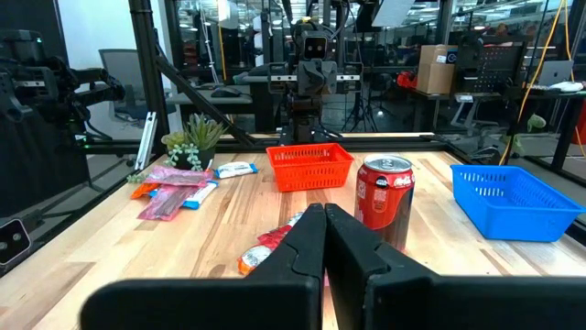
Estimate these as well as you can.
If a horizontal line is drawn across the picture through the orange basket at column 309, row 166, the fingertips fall below it.
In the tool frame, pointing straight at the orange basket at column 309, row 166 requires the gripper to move down.
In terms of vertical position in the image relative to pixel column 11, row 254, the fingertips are further up.
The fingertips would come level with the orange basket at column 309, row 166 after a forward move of 402mm.
